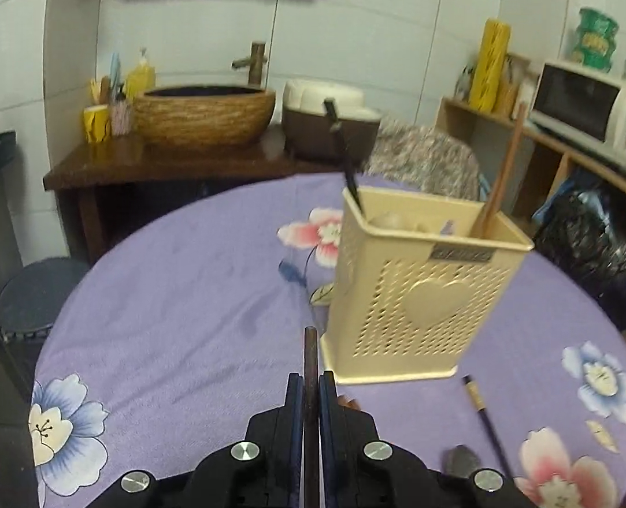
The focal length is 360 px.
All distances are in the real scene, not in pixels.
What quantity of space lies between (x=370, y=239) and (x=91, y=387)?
10.15 inches

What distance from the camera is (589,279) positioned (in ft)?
2.200

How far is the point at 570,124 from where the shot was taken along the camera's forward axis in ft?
2.655

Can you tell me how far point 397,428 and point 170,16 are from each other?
1.247m

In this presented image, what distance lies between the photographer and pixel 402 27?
1098 mm

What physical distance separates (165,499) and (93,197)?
0.864 meters

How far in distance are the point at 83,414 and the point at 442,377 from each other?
1.076ft

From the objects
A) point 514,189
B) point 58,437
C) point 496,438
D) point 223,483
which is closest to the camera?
point 223,483

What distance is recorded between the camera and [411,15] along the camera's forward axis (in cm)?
107.3

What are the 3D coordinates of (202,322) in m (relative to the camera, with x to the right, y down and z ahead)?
(-0.110, 0.066, 0.335)

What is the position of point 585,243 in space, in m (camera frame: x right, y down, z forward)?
(0.660, -0.047, 0.676)

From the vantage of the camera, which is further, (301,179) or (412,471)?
(301,179)

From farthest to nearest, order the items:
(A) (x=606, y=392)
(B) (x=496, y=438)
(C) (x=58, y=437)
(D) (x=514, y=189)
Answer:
(D) (x=514, y=189), (A) (x=606, y=392), (B) (x=496, y=438), (C) (x=58, y=437)

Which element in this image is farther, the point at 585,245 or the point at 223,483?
the point at 585,245

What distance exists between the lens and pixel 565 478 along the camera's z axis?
0.217m

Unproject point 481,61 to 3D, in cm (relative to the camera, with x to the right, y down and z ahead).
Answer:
(60.2, -71.8, 104.9)

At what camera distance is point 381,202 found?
10.90 inches

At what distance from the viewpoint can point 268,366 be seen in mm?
301

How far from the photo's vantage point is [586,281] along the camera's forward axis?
678mm

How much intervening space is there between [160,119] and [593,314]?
95.3 cm

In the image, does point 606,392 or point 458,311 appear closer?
point 458,311

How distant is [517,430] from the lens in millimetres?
265

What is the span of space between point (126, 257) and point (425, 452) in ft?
1.314
